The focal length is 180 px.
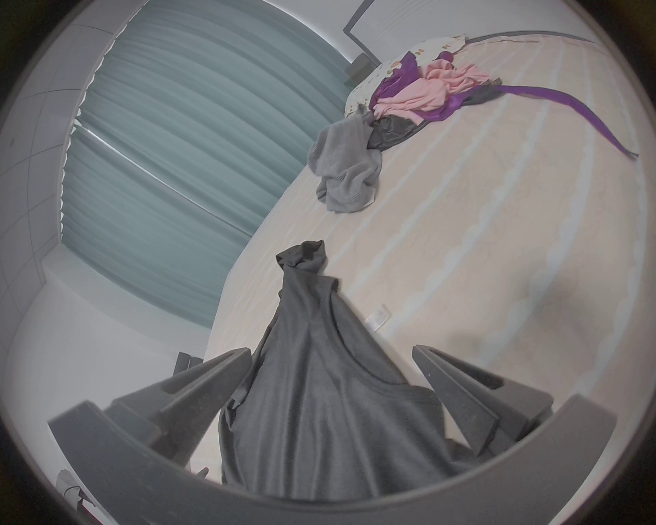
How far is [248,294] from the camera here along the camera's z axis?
59.5cm

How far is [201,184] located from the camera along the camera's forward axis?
120.6 centimetres

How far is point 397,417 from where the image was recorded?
0.364ft

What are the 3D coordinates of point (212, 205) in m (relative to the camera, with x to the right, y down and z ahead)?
(-1.002, -0.500, 1.329)

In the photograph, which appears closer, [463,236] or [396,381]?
[396,381]

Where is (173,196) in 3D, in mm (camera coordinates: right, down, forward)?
(-1347, -577, 1180)

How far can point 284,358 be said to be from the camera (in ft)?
0.850

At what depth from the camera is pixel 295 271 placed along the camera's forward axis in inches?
10.56

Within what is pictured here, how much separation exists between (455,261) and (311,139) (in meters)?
1.489

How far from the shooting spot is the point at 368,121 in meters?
0.340

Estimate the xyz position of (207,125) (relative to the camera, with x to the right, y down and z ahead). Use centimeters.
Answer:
(-91.1, -104.5, 97.1)

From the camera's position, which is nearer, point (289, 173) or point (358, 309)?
point (358, 309)

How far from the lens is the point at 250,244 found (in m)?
1.117

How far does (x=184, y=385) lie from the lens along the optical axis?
46 millimetres

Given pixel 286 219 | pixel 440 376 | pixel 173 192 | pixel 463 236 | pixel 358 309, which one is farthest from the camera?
pixel 173 192

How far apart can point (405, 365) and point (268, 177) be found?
1.539 meters

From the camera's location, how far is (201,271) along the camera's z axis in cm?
165.5

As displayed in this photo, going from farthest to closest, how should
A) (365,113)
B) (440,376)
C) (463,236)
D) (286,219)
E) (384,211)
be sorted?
(286,219)
(365,113)
(384,211)
(463,236)
(440,376)

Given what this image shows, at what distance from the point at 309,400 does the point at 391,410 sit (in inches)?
4.38

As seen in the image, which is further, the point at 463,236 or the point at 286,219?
the point at 286,219

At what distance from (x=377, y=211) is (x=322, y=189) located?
0.732ft

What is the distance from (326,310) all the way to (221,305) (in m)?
1.040

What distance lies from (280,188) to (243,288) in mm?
1029
